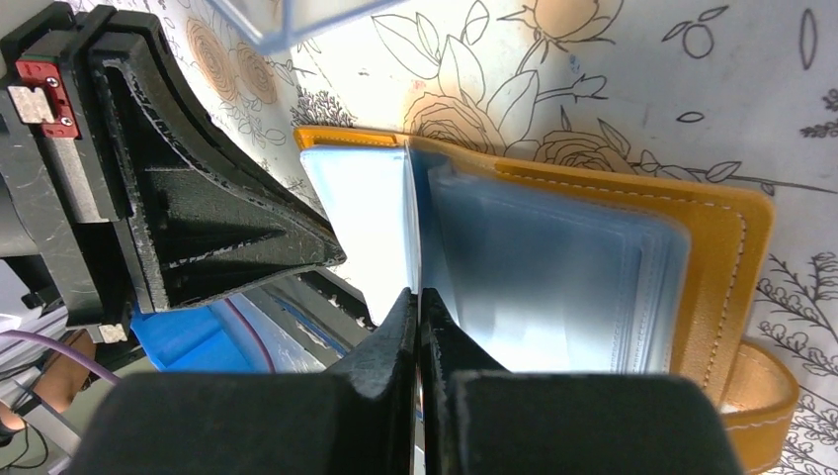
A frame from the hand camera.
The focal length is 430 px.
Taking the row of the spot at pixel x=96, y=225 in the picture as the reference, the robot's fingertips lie below it.
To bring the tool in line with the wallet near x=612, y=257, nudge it right.
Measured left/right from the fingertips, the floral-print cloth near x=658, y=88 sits 4.6 cm right.
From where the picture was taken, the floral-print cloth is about 8.1 cm away.
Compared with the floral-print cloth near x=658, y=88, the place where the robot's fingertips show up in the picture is lower.
